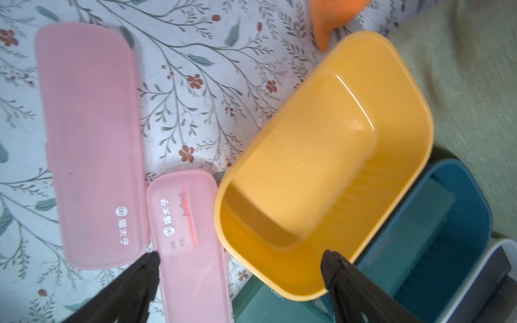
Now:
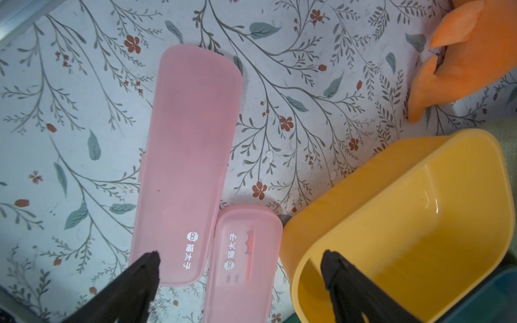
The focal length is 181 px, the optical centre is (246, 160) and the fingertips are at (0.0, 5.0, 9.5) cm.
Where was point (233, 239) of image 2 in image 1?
[165, 204]
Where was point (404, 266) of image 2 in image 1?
[353, 190]
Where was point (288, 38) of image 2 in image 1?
out of view
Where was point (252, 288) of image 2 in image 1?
[201, 248]
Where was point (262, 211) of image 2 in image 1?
[190, 171]
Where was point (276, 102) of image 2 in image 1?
[178, 63]
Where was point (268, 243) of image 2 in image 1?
[204, 200]
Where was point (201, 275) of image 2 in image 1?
[145, 247]
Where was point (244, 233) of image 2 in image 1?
[176, 196]
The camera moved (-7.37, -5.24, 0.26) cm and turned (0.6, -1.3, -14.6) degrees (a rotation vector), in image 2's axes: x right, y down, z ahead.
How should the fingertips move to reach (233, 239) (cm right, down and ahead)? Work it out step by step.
Match in image 1: (165, 204)
Lens distortion: small
Corrected for the turn = (165, 204) rotated by (-0.6, 1.3, 14.6) degrees = (161, 184)
Parallax in x = 161 − 233 = -72 px
Pixels from centre = 161 − 246 = -85 px
Depth = (focal length × move right − pixels from centre × move ahead) ÷ parallax = (181 × (-7.37) − (-85) × 0.26) ÷ (-72) = (-1333.97 − (-22.1)) ÷ (-72) = -1311.87 ÷ (-72) = 18.2 cm
Right of the camera ≈ -1.3 cm
Down from the camera ≈ 7.5 cm
From the fingertips = (right, down, depth) − fingertips = (-1.3, 7.5, 18.2) − (0.0, 5.0, 9.5) = (-1.3, 2.5, 8.7) cm
Between the fingers? no
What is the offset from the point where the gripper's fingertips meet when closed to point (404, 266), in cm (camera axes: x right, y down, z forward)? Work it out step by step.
Match in image 1: (353, 190)
Lens distortion: small
Corrected for the turn = (353, 190) rotated by (-0.6, 1.3, 14.6) degrees = (347, 219)
Parallax in x = 347 − 404 = -57 px
Pixels from centre = 347 − 246 = 101 px
Depth = (focal length × move right − pixels from centre × move ahead) ÷ parallax = (181 × (-7.37) − 101 × 0.26) ÷ (-57) = (-1333.97 − 26.26) ÷ (-57) = -1360.23 ÷ (-57) = 23.9 cm
Right of the camera ≈ 21.1 cm
Down from the camera ≈ 13.2 cm
From the fingertips = (right, down, depth) − fingertips = (21.1, 13.2, 23.9) − (0.0, 5.0, 9.5) = (21.1, 8.2, 14.4) cm
Between the fingers? no
